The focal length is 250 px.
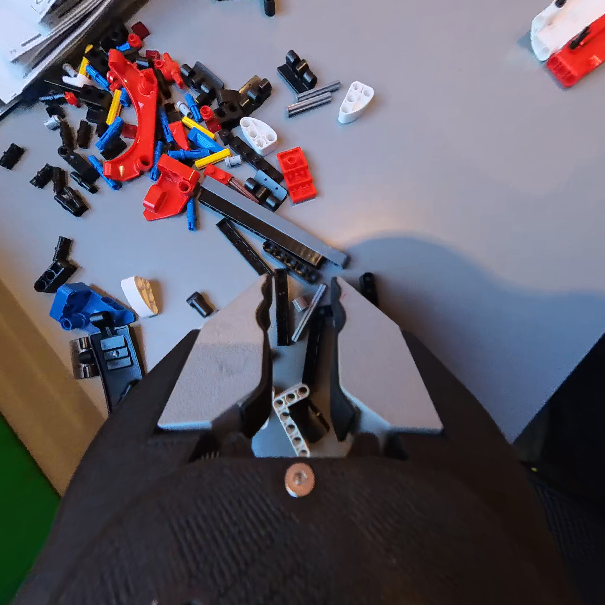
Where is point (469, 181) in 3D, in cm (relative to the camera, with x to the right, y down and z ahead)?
(11.0, -8.0, 16.7)

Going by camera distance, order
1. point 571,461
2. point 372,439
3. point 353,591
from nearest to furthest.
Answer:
point 353,591
point 372,439
point 571,461

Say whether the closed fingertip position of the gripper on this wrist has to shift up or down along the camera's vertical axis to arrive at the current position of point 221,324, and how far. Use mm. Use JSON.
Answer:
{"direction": "down", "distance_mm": 23}

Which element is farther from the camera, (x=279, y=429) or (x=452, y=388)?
(x=279, y=429)

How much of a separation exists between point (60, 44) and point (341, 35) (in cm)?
17.7

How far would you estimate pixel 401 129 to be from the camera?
0.168 meters

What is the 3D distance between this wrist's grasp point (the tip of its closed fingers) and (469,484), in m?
0.118

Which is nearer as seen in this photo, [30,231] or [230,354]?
[230,354]

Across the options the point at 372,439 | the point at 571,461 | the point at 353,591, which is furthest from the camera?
the point at 571,461

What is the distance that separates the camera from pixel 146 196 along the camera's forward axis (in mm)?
154

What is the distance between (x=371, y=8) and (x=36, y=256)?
0.898ft

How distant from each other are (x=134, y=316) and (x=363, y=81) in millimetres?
213

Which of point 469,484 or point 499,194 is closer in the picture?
point 469,484

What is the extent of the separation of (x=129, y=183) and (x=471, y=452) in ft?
0.700

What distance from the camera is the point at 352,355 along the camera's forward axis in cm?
8.3

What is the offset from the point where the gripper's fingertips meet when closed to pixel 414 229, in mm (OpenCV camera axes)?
(73, -33, 13)

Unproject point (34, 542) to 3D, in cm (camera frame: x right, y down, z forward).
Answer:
(-13.4, 12.0, 12.6)

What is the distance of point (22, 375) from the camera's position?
6.09 inches

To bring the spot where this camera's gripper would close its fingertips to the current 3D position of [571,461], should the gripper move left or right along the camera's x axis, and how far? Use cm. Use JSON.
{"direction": "right", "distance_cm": 19.1}

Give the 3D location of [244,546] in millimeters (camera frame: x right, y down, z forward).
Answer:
(-10, 40, 42)

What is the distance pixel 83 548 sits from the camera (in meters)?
0.044

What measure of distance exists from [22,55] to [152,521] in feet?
0.841

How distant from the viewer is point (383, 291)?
162 millimetres

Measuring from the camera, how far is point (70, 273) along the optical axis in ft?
0.514

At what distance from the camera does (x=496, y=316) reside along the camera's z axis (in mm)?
162

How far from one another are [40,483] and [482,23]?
1.317 ft

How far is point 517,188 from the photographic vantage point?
16.7 cm
